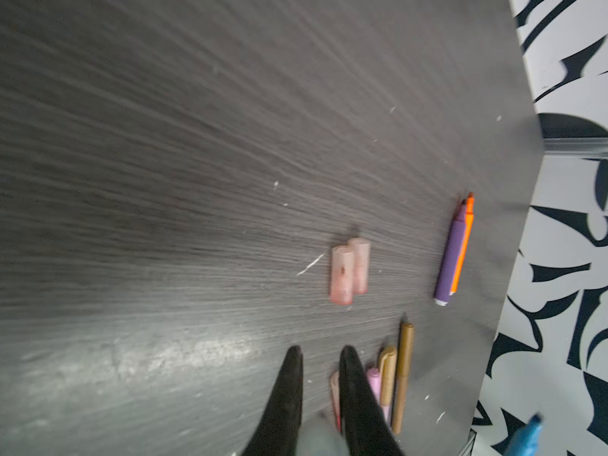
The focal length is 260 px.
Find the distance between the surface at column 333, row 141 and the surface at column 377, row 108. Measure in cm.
Approx. 4.9 cm.

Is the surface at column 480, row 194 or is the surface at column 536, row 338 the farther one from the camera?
The surface at column 536, row 338.

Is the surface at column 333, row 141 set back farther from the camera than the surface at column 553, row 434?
No.

